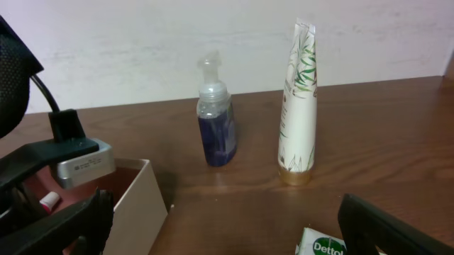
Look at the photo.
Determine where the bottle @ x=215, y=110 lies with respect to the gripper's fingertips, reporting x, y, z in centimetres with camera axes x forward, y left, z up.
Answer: 23.1, 1.3, 5.8
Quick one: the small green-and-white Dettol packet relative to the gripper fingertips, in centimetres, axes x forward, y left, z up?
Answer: 12.1, -9.0, -7.7
